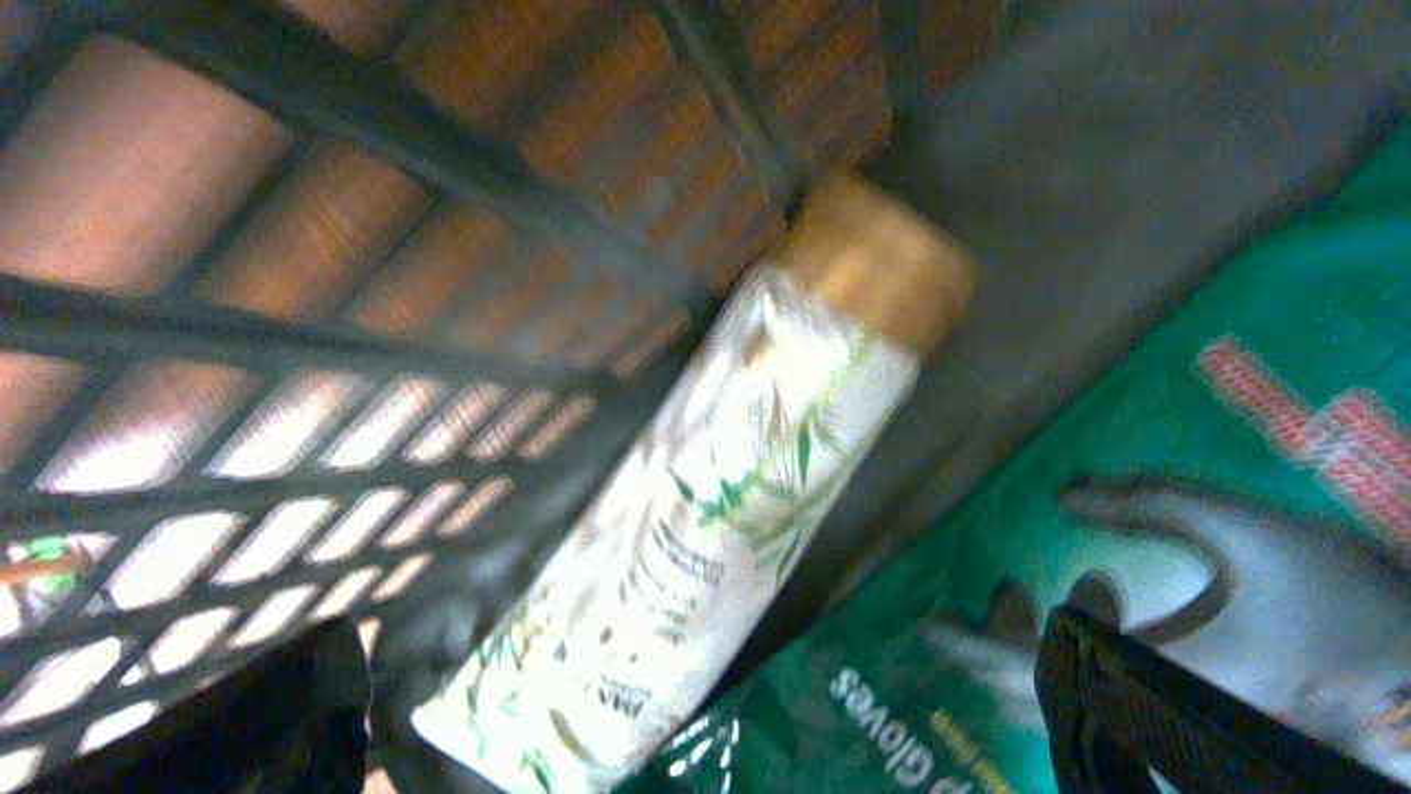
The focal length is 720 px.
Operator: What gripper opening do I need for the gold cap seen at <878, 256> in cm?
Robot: 2.6 centimetres.
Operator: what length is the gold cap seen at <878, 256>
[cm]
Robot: 4.4 centimetres.
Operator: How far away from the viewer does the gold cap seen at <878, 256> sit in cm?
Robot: 15.8 centimetres.
